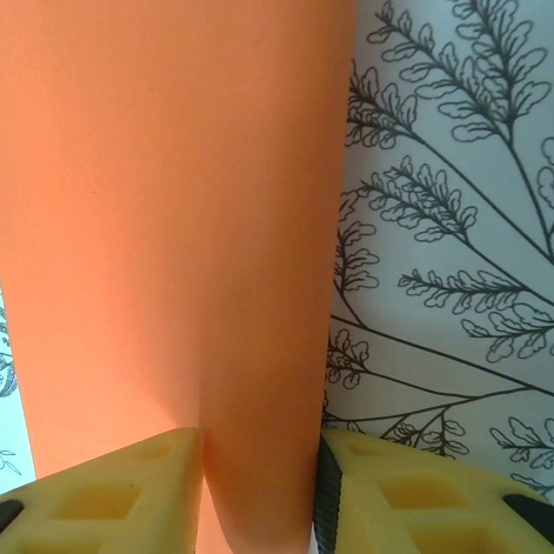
depth at the orange sheet at (159, 129): 8 centimeters
offset from gripper axis to the orange sheet at (159, 129): Left: 2 centimeters, up: 6 centimeters
